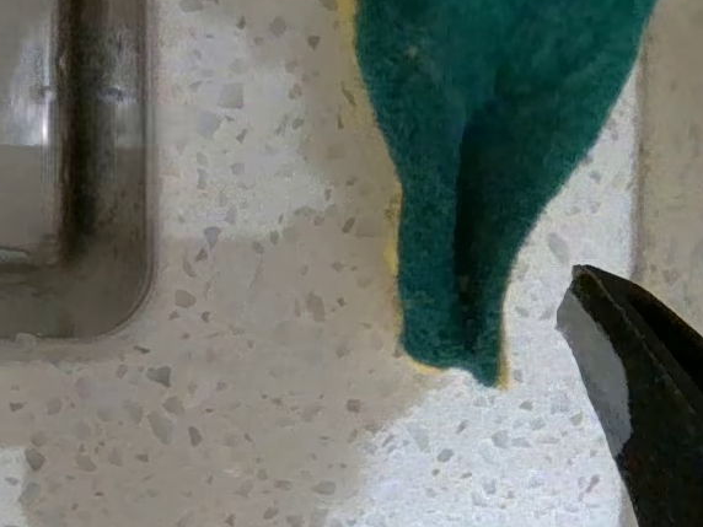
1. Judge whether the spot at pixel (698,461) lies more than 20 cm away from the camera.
no
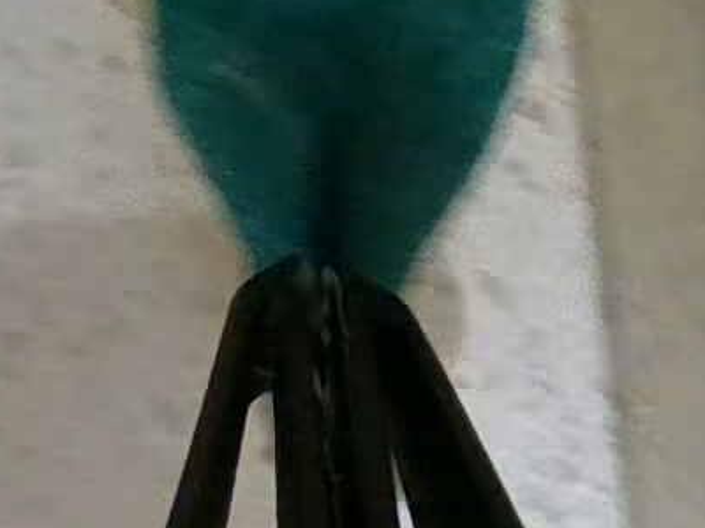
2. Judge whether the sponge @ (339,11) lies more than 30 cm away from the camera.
no
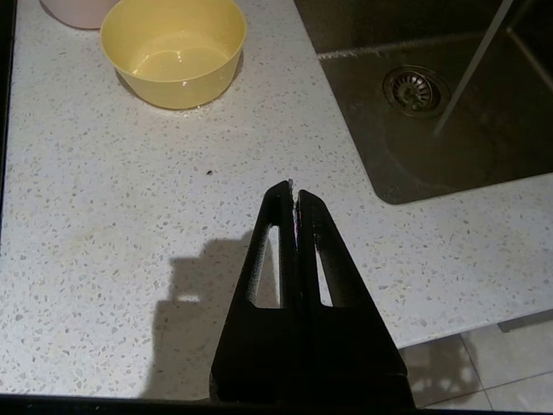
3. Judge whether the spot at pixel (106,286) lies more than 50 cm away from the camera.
no
